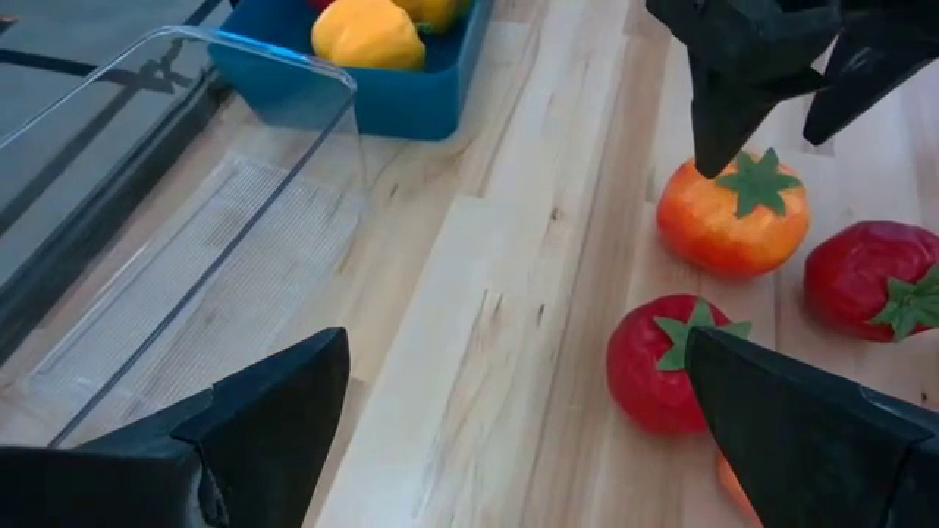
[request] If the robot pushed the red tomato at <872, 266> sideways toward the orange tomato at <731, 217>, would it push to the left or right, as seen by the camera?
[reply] Left
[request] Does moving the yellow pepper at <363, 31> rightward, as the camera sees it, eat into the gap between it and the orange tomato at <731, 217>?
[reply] Yes
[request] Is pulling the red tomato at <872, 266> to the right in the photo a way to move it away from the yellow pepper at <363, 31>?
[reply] Yes
